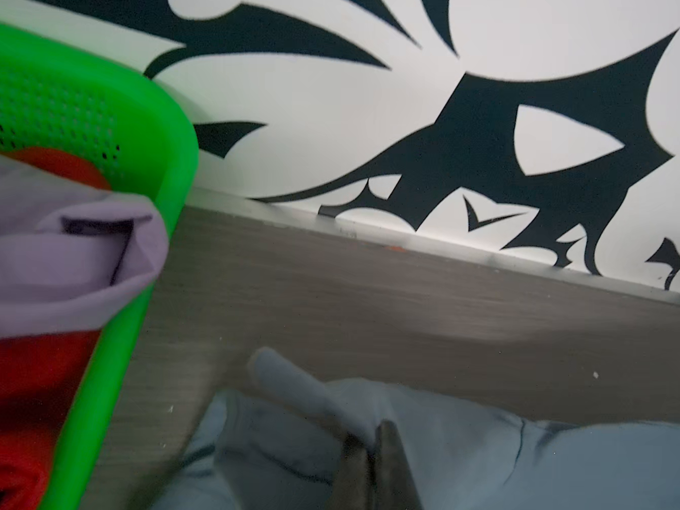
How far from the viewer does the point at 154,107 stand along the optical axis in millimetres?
248

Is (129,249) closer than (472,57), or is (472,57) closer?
(129,249)

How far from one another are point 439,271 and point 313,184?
0.544ft

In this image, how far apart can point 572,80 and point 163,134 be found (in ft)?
1.00

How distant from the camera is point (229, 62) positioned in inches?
10.13

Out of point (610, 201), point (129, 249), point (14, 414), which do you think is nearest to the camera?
point (14, 414)

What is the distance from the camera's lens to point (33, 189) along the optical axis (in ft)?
0.76

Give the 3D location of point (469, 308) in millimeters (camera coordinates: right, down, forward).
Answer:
(146, 55, 372)

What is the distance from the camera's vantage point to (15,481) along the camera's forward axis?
5.45 inches

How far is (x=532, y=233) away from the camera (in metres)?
0.41

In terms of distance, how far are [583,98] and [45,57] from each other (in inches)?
15.34

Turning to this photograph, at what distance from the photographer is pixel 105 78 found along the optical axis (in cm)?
24.5

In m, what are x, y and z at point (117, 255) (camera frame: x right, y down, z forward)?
(-0.113, 0.000, 0.184)

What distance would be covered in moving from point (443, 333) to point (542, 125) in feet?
0.68

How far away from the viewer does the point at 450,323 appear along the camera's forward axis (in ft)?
1.17

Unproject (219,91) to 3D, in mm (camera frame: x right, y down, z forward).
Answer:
(-94, -121, 277)

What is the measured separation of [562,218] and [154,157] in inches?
16.52

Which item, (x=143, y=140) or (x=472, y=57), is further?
(x=143, y=140)

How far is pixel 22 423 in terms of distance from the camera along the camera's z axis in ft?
0.51

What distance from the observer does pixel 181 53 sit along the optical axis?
25.4cm

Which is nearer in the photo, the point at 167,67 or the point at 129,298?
the point at 129,298

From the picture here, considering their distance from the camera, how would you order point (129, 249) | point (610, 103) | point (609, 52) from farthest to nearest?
point (610, 103), point (609, 52), point (129, 249)
